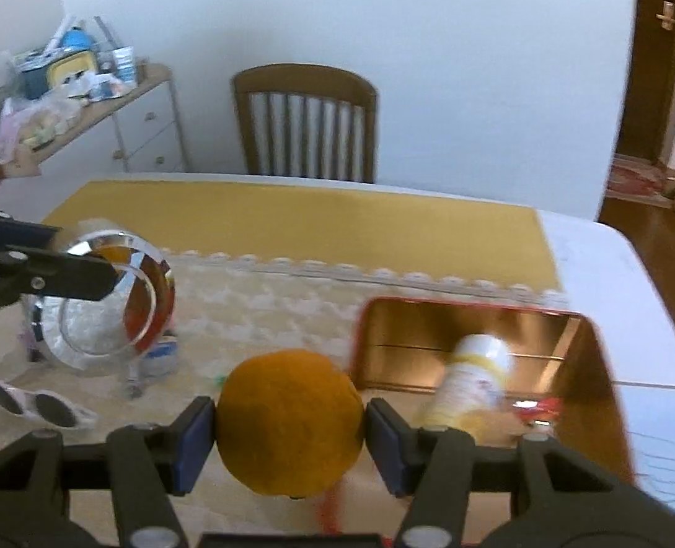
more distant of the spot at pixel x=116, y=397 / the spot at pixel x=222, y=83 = spot at pixel x=222, y=83
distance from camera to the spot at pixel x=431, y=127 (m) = 1.203
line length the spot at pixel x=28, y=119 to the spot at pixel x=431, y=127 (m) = 0.991
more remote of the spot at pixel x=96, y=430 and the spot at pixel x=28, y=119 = spot at pixel x=28, y=119
